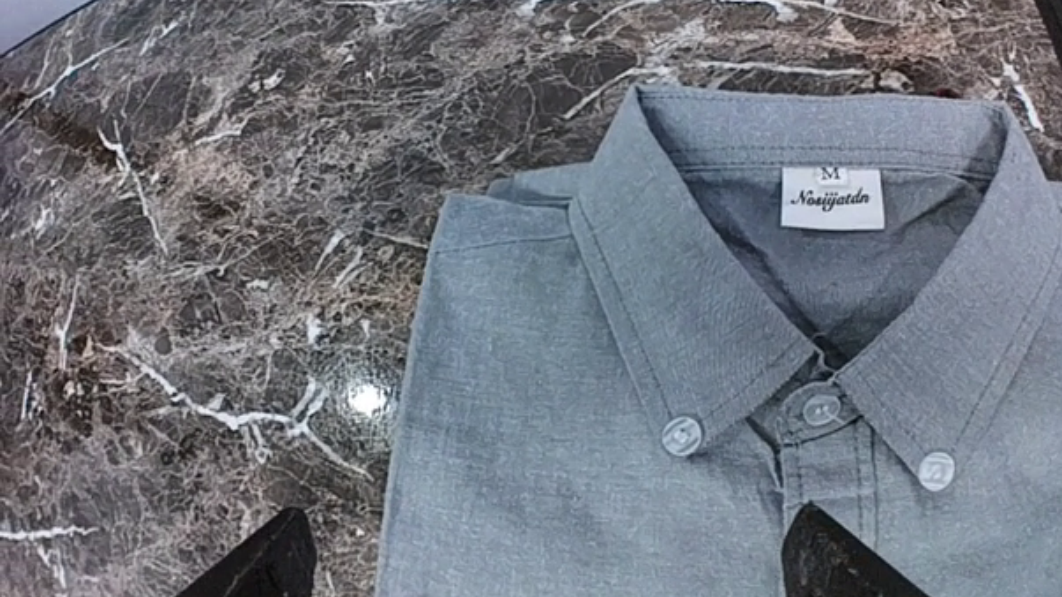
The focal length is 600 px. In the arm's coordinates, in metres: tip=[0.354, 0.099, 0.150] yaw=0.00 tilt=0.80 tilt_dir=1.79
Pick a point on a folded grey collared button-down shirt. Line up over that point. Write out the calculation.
Folded grey collared button-down shirt: at (582, 486)
Where the gripper would land: (612, 501)
Gap right in the picture ≈ -0.010 m
Gap up in the picture ≈ 0.005 m
Picture right, in the arm's axes = (cos(yaw), sin(yaw)) = (cos(0.00), sin(0.00)) = (1.000, 0.000)
Picture up, in the arm's axes = (-sin(yaw), cos(yaw)) = (0.000, 1.000)
Move = gap right · picture right + gap up · picture up = -0.010 · (1.000, 0.000) + 0.005 · (0.000, 1.000) = (-0.010, 0.005) m
Target = tip + move = (0.354, 0.099) + (-0.010, 0.005) = (0.344, 0.104) m
Length of the move = √((-0.010)² + 0.005²) = 0.011 m
Lined up before the move (within 0.02 m)? 0.011 < 0.02, so yes
